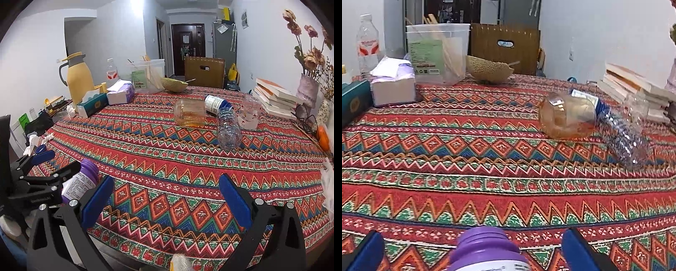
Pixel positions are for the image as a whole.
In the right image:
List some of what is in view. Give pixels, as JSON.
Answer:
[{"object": "amber glass cup", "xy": [567, 118]}]

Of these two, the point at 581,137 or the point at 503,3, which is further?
the point at 503,3

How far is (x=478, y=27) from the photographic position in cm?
114.6

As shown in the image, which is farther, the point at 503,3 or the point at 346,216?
the point at 503,3

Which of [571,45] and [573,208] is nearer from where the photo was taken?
[573,208]

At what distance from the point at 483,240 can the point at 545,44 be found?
111.50 inches

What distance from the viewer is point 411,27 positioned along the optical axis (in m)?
0.500

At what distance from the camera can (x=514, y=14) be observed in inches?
109.52

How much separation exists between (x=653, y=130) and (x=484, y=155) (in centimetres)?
50.6

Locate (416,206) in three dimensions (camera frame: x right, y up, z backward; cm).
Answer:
(-10.0, -7.7, -21.5)

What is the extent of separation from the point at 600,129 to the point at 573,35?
182.3cm

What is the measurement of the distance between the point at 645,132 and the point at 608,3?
1269 mm

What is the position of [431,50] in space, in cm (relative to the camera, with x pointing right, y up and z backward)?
(-19.2, 23.0, -52.6)

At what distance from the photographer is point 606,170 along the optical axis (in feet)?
1.092

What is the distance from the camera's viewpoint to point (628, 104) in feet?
1.401

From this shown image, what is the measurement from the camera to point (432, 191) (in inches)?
9.45

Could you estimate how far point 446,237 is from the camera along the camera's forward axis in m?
0.189

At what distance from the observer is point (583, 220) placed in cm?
23.4
